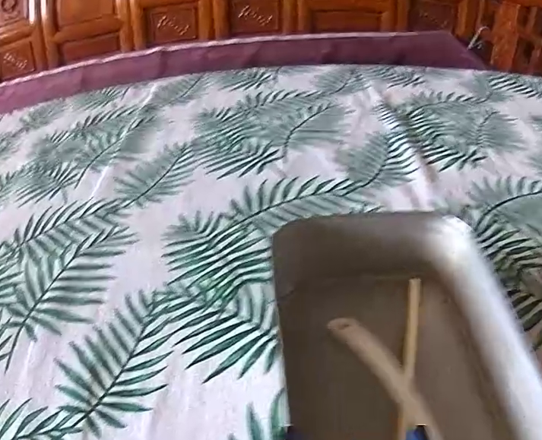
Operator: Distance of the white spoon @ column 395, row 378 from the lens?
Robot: From the viewpoint of this photo, the white spoon @ column 395, row 378 is 0.247 metres away.
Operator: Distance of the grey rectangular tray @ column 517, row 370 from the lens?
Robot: From the viewpoint of this photo, the grey rectangular tray @ column 517, row 370 is 0.202 metres away.
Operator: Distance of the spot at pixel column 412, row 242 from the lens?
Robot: From the viewpoint of this photo, the spot at pixel column 412, row 242 is 0.291 metres away.
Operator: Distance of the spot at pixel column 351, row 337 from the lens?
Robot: From the viewpoint of this photo, the spot at pixel column 351, row 337 is 0.271 metres away.
